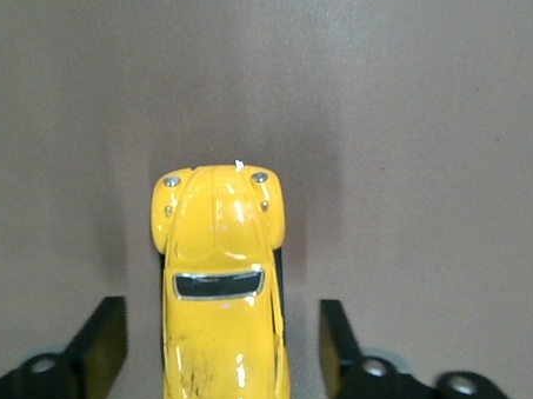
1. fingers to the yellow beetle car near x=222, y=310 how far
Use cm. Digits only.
2.5
